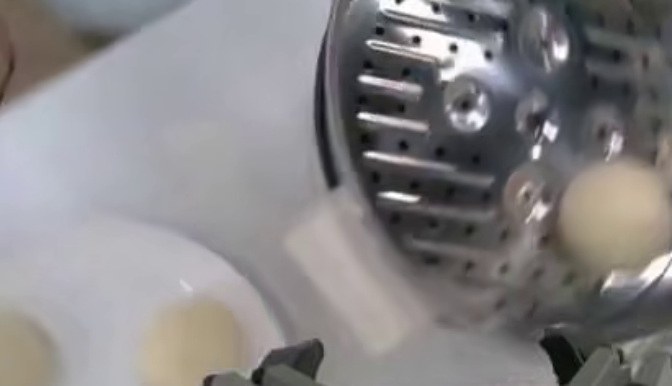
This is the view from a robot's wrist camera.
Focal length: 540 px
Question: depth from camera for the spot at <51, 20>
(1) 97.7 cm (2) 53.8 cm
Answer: (1)

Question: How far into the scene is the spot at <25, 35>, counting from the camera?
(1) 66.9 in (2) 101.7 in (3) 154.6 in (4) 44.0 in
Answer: (4)

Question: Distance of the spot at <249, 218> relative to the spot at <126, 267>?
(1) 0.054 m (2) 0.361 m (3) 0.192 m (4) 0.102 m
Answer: (4)

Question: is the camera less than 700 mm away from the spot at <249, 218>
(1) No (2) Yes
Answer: (2)

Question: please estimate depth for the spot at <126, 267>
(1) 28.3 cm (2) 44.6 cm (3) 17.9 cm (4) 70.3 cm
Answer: (2)

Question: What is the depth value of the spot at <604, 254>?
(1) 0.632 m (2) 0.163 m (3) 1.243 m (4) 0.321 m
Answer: (4)

